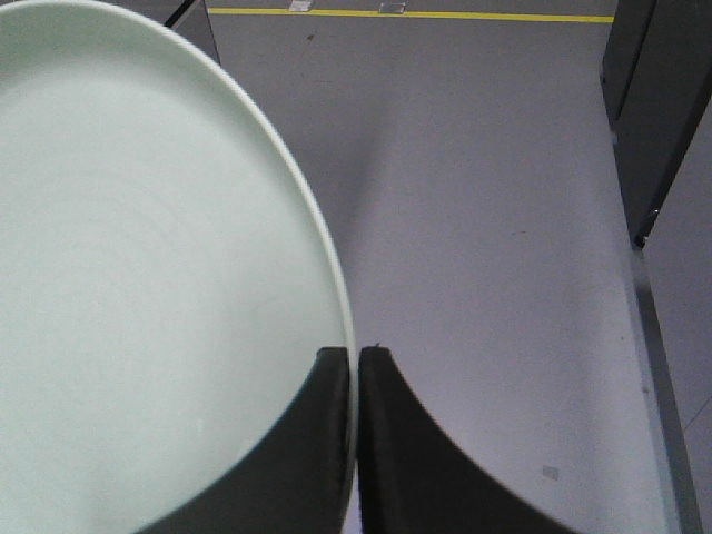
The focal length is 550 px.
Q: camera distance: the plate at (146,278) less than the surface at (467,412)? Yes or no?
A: Yes
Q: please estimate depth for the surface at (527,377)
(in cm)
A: Roughly 125 centimetres
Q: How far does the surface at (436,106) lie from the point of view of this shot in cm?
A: Roughly 203 centimetres
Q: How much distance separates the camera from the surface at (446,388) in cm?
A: Roughly 125 centimetres
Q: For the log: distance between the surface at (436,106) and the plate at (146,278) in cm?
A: Roughly 196 centimetres
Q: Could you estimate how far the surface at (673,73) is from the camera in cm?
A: Roughly 130 centimetres
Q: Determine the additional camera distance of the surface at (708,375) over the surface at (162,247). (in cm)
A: Roughly 78 centimetres
